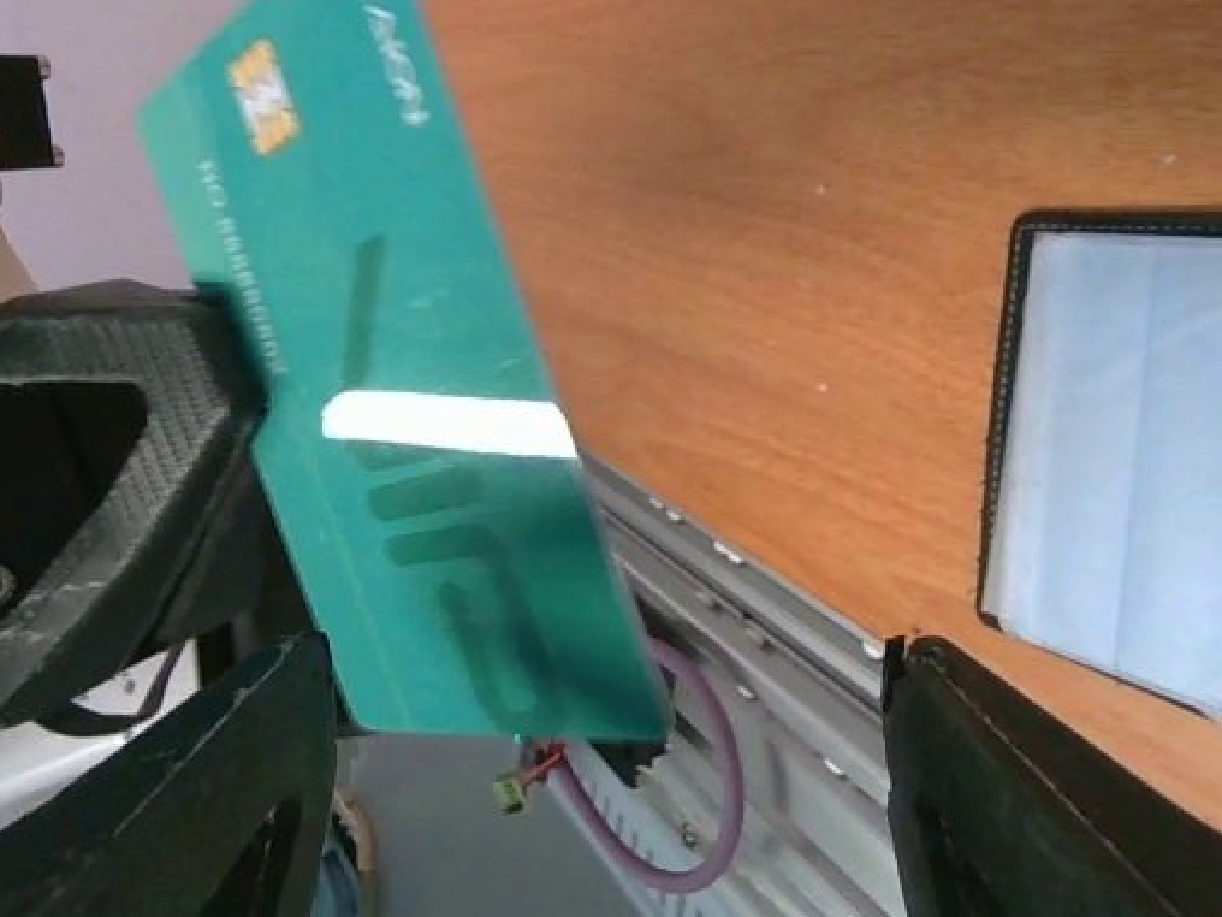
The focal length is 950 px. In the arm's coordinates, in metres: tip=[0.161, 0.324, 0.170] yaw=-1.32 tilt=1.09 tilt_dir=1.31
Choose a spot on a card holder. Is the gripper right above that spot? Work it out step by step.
Card holder: pixel (1182, 521)
Where the gripper would land: (607, 687)
Offset right in the picture: about -0.023 m (measured in the arm's xy plane; from this camera angle, the point appears right of the landing spot)
Offset up in the picture: about 0.000 m
Picture right, in the arm's axes = (cos(yaw), sin(yaw)) = (cos(-1.32), sin(-1.32)) = (0.248, -0.969)
Picture up, in the arm's axes = (-sin(yaw), cos(yaw)) = (0.969, 0.248)
Move = offset right * picture right + offset up * picture up = -0.023 * (0.248, -0.969) + 0.000 * (0.969, 0.248) = (-0.006, 0.022) m
Target = tip + move = (0.161, 0.324) + (-0.006, 0.022) = (0.155, 0.346) m
Distance to move = sqrt((-0.006)^2 + 0.022^2) = 0.023 m
Lined up (within 0.02 m)? 0.023 >= 0.02, so no
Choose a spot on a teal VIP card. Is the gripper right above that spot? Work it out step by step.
Teal VIP card: pixel (323, 191)
Where the gripper would land: (607, 687)
Offset right in the picture: about -0.020 m
Offset up in the picture: about 0.052 m
Picture right, in the arm's axes = (cos(yaw), sin(yaw)) = (cos(-1.32), sin(-1.32)) = (0.248, -0.969)
Picture up, in the arm's axes = (-sin(yaw), cos(yaw)) = (0.969, 0.248)
Move = offset right * picture right + offset up * picture up = -0.020 * (0.248, -0.969) + 0.052 * (0.969, 0.248) = (0.045, 0.032) m
Target = tip + move = (0.161, 0.324) + (0.045, 0.032) = (0.206, 0.356) m
Distance to move = sqrt(0.045^2 + 0.032^2) = 0.055 m
Lined up (within 0.02 m)? 0.055 >= 0.02, so no
